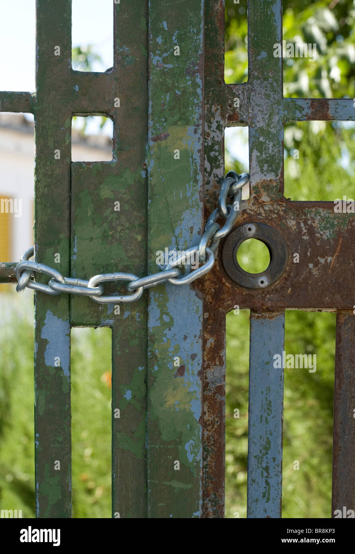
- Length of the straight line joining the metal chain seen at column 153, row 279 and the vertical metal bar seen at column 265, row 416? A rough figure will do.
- 16 cm
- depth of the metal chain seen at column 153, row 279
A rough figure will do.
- 66 cm
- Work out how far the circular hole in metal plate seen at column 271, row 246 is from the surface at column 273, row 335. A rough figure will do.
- 8 cm
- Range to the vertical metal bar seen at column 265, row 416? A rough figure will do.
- 71 cm
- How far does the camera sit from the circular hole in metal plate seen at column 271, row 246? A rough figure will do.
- 71 cm
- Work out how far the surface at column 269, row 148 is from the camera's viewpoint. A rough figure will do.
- 71 cm
